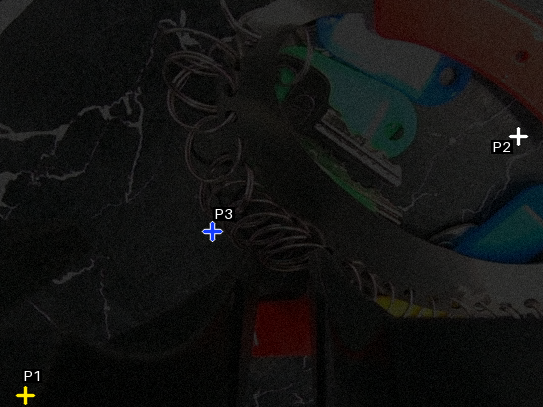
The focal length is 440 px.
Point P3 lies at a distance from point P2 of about 10.8 cm.
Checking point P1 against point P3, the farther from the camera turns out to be point P3.
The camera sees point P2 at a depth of 13.1 cm.
